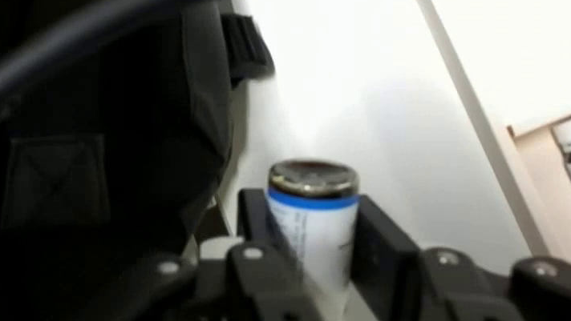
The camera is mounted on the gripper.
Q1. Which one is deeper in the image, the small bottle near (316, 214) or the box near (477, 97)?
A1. the box

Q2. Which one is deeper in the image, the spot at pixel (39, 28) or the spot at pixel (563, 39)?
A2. the spot at pixel (563, 39)

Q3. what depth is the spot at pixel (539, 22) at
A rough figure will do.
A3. 12 in

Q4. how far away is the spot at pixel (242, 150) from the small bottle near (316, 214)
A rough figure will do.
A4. 6 in

